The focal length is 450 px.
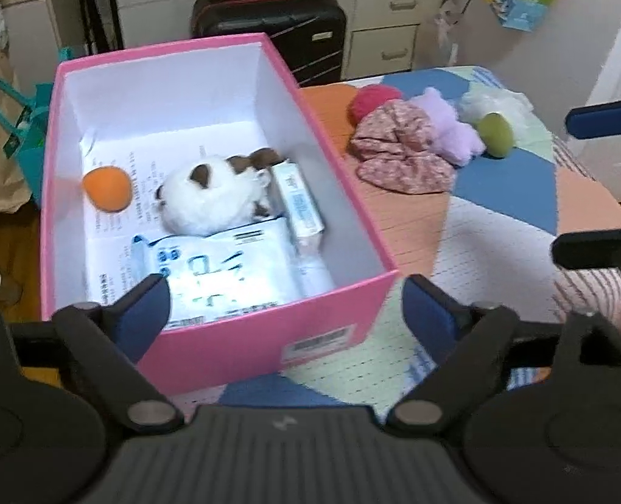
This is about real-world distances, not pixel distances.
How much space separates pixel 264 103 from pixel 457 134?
0.683 ft

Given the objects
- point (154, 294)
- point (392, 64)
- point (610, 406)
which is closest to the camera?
point (610, 406)

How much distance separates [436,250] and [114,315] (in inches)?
13.60

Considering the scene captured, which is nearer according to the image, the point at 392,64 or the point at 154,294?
the point at 154,294

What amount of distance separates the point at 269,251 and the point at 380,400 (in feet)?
0.465

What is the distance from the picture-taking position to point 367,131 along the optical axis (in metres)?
0.441

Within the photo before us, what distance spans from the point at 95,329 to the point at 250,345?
0.186 m

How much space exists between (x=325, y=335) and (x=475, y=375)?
0.224 meters

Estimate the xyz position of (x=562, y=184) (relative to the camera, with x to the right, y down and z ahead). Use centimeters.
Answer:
(30.0, -6.8, 47.6)

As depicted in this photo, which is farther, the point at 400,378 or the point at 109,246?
the point at 109,246

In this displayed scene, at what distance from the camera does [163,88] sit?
1.349 feet

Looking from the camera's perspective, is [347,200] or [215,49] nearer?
[347,200]

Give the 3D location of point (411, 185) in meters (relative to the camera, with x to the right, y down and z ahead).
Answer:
(0.100, -0.063, 0.435)

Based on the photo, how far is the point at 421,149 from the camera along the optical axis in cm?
42.9

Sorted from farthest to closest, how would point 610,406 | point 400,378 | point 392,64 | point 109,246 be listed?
point 392,64 > point 109,246 > point 400,378 > point 610,406

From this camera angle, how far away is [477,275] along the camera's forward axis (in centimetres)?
39.7

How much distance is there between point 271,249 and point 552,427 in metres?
0.298

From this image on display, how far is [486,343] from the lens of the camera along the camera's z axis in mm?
85

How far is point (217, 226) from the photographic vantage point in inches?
13.70

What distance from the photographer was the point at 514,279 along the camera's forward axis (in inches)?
15.60

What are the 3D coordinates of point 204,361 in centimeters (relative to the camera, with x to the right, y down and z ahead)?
(-6.3, 6.9, 26.8)

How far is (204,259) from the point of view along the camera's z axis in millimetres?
335

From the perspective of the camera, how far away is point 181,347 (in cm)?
24.0
